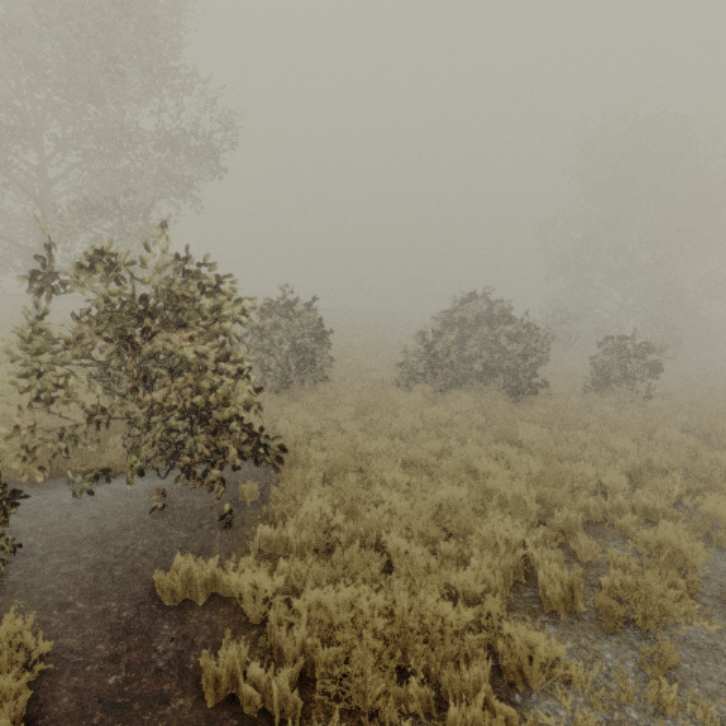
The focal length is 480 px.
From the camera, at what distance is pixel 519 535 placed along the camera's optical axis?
5971 mm

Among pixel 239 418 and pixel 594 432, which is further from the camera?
pixel 594 432

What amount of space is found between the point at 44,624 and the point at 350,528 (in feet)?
11.1

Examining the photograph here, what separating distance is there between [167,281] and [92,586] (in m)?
3.70

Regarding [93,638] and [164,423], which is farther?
[164,423]

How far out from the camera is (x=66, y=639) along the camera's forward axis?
163 inches

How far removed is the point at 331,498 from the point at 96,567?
288cm

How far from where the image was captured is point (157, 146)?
62.4ft

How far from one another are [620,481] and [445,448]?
3.09 meters

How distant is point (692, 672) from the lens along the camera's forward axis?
15.0ft

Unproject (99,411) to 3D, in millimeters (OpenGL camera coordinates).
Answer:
(-3302, -608, -5766)

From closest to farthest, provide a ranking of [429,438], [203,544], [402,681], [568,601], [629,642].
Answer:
[402,681] < [629,642] < [568,601] < [203,544] < [429,438]

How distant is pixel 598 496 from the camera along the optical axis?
7955mm

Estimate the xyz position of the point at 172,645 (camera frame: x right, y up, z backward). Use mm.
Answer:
(-1737, -2555, -4239)

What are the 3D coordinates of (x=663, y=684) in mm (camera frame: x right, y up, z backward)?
(2397, -2596, -4110)

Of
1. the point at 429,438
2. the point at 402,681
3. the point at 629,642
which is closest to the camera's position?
the point at 402,681

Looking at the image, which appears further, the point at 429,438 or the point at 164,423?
the point at 429,438

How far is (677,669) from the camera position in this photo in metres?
4.57

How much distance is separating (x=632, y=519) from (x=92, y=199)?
2446cm

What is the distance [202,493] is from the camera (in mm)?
7282
